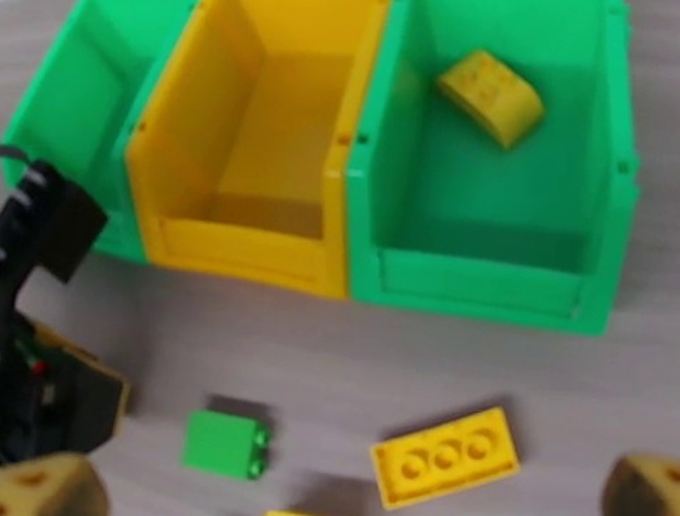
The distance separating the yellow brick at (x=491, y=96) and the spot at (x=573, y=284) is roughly 4.8 inches.
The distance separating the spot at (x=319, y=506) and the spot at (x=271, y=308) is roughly 4.4 inches.
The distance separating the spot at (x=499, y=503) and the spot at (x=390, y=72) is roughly 8.2 inches.
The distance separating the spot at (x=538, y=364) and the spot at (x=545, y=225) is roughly 2.9 inches.
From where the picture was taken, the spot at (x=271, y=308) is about 13.0 inches away.
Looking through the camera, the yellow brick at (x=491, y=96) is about 12.3 inches away.
